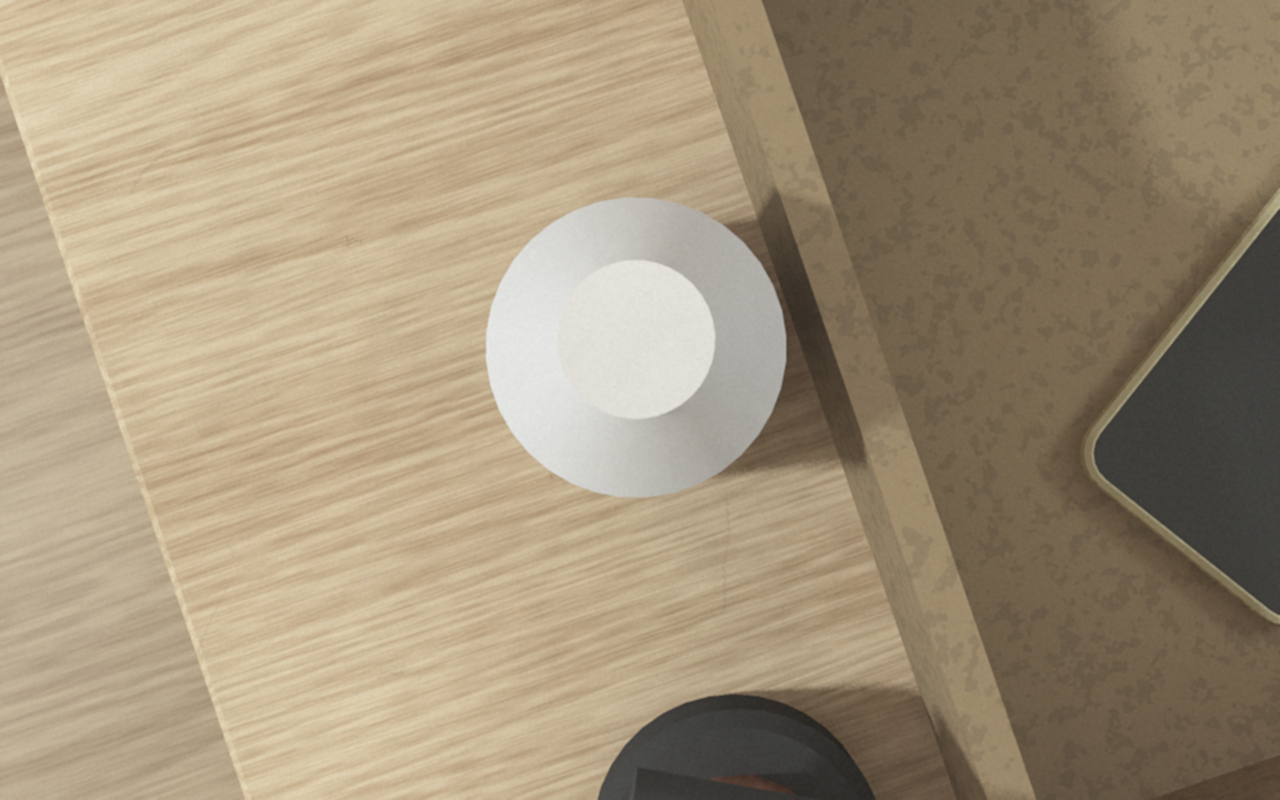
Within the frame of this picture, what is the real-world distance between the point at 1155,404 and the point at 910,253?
0.072 m

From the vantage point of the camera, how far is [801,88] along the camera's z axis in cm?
52.7

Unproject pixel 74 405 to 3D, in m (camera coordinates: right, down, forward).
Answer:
(-0.310, 0.003, 1.135)

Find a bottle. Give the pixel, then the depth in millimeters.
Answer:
(636, 347), 391 millimeters

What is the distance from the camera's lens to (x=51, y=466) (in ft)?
3.723

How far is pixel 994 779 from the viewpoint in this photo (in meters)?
0.453

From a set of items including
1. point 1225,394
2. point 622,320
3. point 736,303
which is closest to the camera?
point 622,320

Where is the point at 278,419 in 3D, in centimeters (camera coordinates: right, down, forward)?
(-9.3, 0.5, 52.9)

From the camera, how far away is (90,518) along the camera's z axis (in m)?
1.134

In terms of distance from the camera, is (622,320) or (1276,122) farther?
(1276,122)

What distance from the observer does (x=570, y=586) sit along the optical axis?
1.735 feet

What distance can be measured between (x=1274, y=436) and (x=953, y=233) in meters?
0.095

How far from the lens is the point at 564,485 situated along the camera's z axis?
0.529 m

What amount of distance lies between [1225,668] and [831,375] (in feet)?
0.450

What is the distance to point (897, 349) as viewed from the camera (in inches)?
20.72

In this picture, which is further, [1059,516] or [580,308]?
[1059,516]

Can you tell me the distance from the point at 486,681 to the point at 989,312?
159 mm

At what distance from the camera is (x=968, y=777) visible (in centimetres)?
47.8
